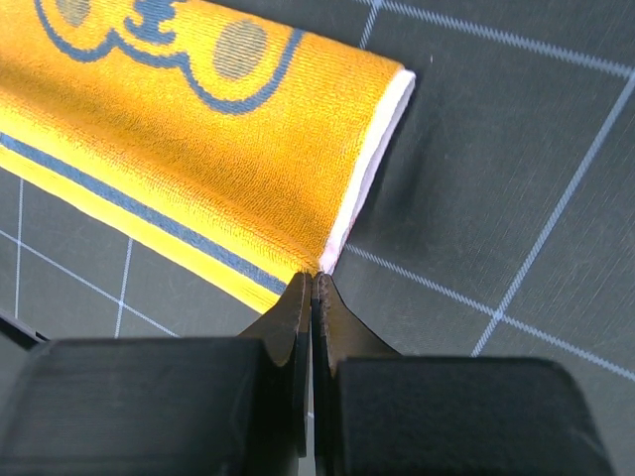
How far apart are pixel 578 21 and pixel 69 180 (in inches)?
9.72

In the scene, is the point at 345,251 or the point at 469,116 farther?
the point at 345,251

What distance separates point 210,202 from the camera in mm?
170

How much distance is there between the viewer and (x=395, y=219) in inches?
7.34

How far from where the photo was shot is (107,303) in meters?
0.276

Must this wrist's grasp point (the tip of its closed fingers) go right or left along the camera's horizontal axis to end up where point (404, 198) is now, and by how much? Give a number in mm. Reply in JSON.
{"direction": "right", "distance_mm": 43}

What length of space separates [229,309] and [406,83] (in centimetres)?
16.0

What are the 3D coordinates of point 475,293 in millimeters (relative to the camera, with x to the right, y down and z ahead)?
(73, 26, 181)

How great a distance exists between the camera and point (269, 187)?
0.177 m

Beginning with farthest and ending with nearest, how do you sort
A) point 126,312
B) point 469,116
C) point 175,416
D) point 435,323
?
1. point 126,312
2. point 435,323
3. point 469,116
4. point 175,416

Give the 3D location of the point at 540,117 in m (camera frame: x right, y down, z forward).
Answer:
(0.089, -0.048, 0.155)

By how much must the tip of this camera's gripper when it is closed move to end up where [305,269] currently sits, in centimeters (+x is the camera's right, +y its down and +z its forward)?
(-0.3, -0.6, 0.3)

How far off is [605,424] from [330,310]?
158 millimetres

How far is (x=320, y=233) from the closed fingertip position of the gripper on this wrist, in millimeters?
26

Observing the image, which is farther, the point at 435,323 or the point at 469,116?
the point at 435,323

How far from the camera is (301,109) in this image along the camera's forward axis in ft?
0.563

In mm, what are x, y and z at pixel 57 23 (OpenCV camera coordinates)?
(-140, -115, 206)

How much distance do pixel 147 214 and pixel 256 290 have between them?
0.228 ft

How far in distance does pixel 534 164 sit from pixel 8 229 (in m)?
0.357

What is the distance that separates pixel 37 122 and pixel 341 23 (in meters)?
0.160

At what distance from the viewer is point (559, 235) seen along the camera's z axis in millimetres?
163

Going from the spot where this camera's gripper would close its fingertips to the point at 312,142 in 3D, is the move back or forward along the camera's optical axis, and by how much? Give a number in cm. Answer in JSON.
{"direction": "forward", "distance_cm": 2.2}

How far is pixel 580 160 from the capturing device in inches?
6.05

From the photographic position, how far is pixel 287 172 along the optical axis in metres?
0.177

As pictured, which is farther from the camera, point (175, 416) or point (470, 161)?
point (470, 161)

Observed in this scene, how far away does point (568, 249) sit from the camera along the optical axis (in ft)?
0.534

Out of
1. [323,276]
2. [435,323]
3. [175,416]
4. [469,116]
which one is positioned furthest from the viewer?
[435,323]
